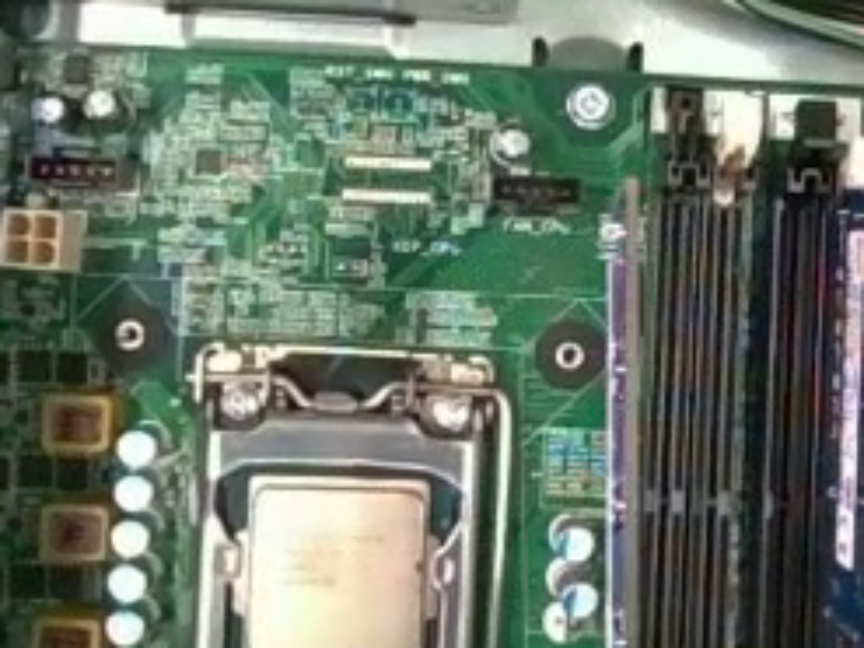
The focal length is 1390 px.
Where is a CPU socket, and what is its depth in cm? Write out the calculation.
Pixel: (344, 460)
Endpoints: (202, 560), (478, 563)
Size in the image = √((478 − 202)² + (563 − 560)²) = 276 px
Physical size ≈ 4.6 cm
Distance = focal length × physical size ÷ size in the image = 1390 × 4.6 ÷ 276 = 23.2 cm
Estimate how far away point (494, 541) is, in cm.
23.5
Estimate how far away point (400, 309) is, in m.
0.240
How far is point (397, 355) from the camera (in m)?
0.237
